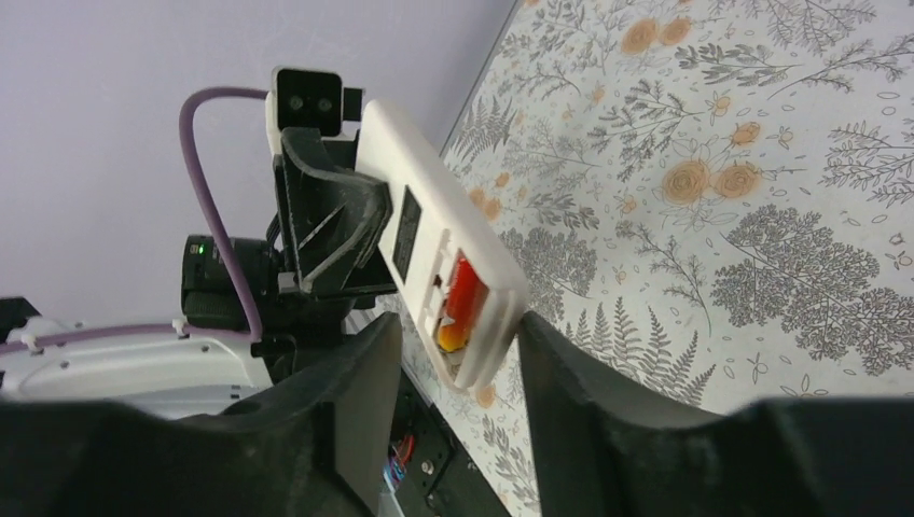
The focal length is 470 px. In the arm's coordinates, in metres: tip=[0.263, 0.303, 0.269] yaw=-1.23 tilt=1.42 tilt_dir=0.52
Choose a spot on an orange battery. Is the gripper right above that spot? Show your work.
Orange battery: pixel (468, 288)
Where the gripper would land: (459, 321)
Gap right in the image ≈ 0.010 m
Gap up in the image ≈ 0.007 m
Image right, in the arm's axes = (cos(yaw), sin(yaw)) = (cos(-1.23), sin(-1.23)) = (0.334, -0.942)
Image up, in the arm's axes = (-sin(yaw), cos(yaw)) = (0.942, 0.334)
Move = gap right · image right + gap up · image up = 0.010 · (0.334, -0.942) + 0.007 · (0.942, 0.334) = (0.010, -0.007) m
Goal = tip + move = (0.263, 0.303) + (0.010, -0.007) = (0.273, 0.296) m
Distance to move = √(0.010² + (-0.007)²) = 0.012 m
Lined up (within 0.02 m)? 0.012 < 0.02, so yes
